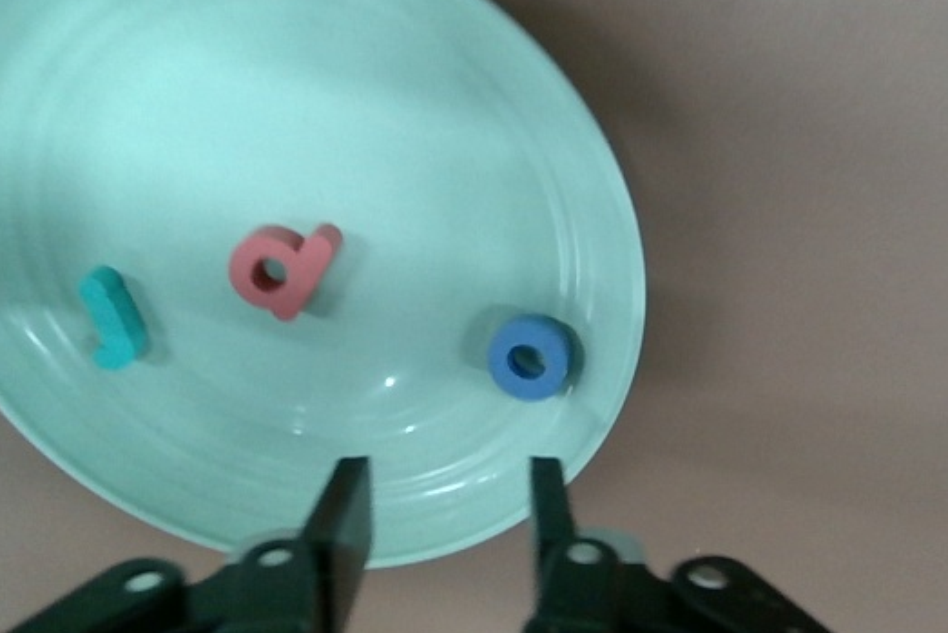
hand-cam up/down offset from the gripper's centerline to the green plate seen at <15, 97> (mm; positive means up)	+95
